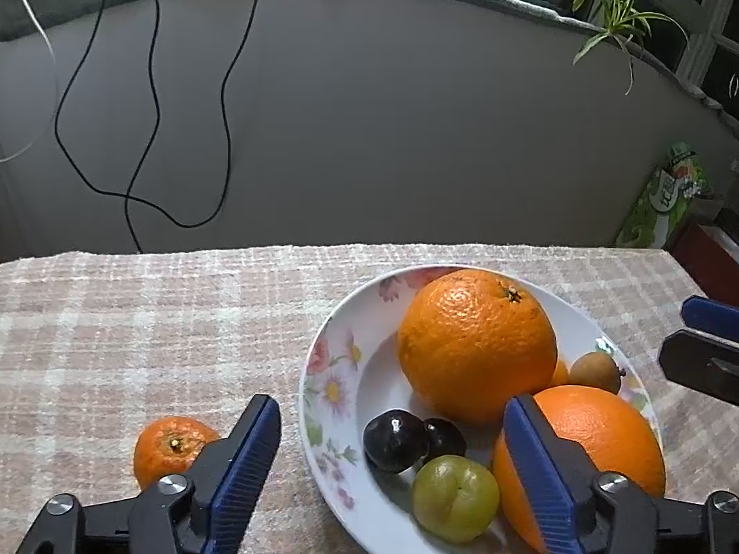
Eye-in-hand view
To line the full small mandarin near x=168, y=449 up horizontally with the green plum near x=456, y=496 in the image, which way should it slide, right or left?
=> right
Which way could the green plum near x=456, y=496 slide in the image and risk hitting the full small mandarin near x=168, y=449, right or left?
=> left
